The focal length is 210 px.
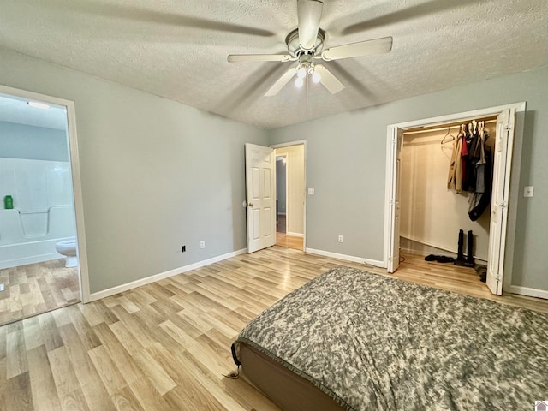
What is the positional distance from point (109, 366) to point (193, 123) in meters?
2.93

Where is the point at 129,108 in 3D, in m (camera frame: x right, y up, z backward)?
(-1.77, 1.19, -2.52)

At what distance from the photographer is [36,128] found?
12.3ft

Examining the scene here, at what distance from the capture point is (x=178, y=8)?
1422 millimetres

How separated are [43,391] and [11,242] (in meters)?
3.67

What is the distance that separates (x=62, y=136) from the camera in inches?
158

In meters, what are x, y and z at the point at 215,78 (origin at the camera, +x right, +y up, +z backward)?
(-0.66, 1.42, -2.30)

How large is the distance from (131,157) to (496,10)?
3.61m

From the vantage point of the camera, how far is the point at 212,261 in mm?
3502

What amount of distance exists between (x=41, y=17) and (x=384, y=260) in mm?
4370

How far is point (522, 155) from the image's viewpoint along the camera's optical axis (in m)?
2.30

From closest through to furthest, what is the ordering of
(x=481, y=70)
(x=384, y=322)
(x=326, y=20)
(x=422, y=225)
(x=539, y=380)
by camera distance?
(x=539, y=380) < (x=384, y=322) < (x=326, y=20) < (x=481, y=70) < (x=422, y=225)

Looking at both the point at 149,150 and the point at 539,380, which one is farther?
the point at 149,150

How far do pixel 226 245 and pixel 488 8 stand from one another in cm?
391

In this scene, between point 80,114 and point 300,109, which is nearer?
point 80,114

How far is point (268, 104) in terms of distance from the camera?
3.05m

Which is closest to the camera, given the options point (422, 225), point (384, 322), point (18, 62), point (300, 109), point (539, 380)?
point (539, 380)

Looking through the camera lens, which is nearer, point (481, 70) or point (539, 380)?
point (539, 380)

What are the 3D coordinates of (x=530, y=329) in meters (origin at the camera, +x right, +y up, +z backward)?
(1.47, -0.71, -1.18)

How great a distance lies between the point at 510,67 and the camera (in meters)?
2.14

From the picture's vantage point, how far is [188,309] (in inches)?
84.9

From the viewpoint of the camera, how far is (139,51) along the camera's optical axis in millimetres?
1866

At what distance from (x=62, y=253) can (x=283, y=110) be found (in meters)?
4.18
